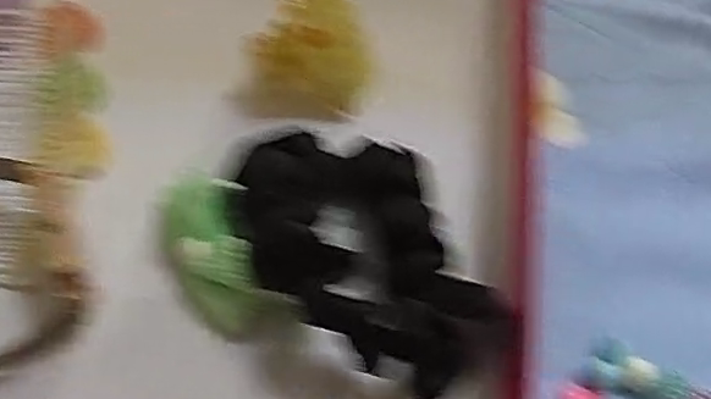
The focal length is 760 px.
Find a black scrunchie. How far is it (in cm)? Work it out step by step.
Location: (429, 320)
Edge pixels: (283, 131), (442, 394)
Span in pixels = sqrt((442 - 283)^2 + (394 - 131)^2) = 307 px
Physical span: about 8.0 cm
Distance = focal length * physical span / span in pixels = 760 * 8.0 / 307 = 19.8 cm
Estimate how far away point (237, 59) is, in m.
0.237
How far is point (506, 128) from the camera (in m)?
0.245
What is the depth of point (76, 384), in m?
0.172
